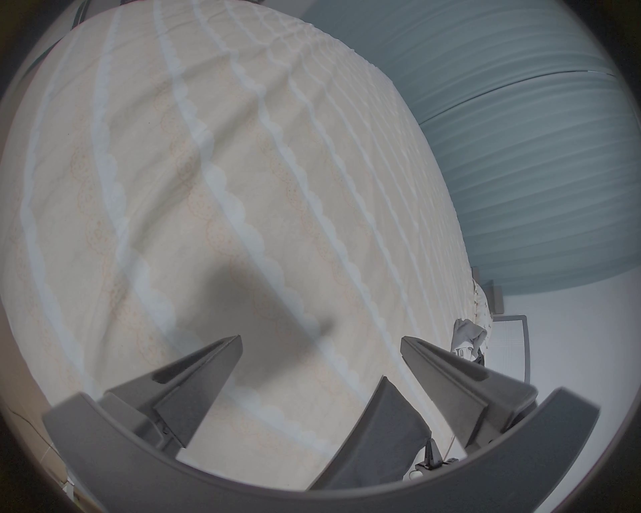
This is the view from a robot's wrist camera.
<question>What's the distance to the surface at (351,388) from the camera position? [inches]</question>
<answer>6.4 in.</answer>
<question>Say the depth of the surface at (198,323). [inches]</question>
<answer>3.6 in.</answer>
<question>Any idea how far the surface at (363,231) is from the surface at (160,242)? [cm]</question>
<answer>20.3 cm.</answer>
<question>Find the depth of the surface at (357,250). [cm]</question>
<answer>20.0 cm.</answer>
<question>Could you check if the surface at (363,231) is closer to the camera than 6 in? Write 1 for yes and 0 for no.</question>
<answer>0</answer>
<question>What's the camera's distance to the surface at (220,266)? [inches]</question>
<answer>4.3 in.</answer>
